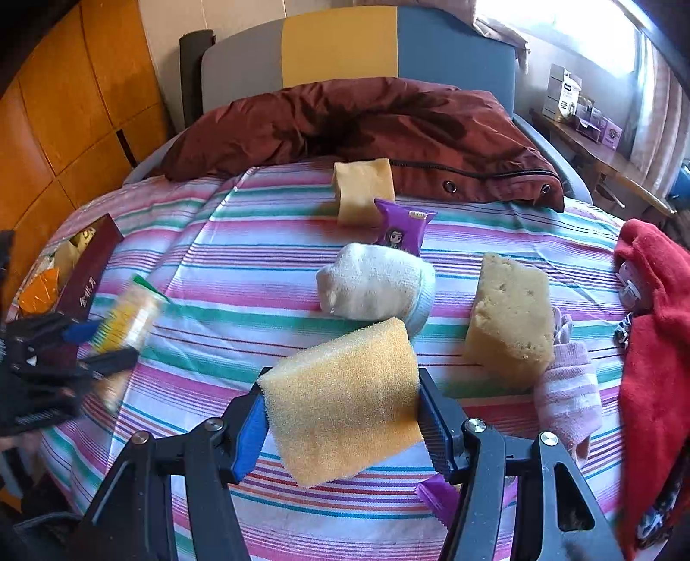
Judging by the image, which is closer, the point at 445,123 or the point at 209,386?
the point at 209,386

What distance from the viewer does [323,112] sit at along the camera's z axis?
28.3 centimetres

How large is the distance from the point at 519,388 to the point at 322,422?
138 mm

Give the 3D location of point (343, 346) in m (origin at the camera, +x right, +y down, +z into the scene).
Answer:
(0.000, 0.018, 0.106)

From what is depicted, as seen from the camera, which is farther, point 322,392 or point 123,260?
point 123,260

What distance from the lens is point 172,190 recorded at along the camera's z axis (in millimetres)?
347

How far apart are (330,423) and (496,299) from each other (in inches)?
4.81

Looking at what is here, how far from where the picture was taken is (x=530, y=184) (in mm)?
223

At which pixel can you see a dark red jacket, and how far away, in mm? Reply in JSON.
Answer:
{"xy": [367, 125], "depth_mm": 275}

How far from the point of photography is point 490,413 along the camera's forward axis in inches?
5.62

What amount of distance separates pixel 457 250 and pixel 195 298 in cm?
24.0

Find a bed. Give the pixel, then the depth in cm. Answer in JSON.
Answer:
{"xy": [268, 241], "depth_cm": 24.4}

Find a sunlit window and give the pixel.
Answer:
(573, 30)

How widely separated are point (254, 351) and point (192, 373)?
0.174 feet

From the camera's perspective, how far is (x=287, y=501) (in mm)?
120

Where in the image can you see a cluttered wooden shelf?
(604, 159)

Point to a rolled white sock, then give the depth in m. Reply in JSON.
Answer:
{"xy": [372, 283], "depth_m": 0.163}

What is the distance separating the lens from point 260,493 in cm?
12.2

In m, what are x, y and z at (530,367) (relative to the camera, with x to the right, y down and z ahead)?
(0.110, 0.038, 0.125)

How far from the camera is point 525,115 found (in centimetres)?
67.2

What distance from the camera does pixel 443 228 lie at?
242 millimetres

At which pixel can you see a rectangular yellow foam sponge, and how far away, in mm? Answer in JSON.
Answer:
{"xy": [345, 406], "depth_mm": 99}

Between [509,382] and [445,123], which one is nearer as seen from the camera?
[509,382]
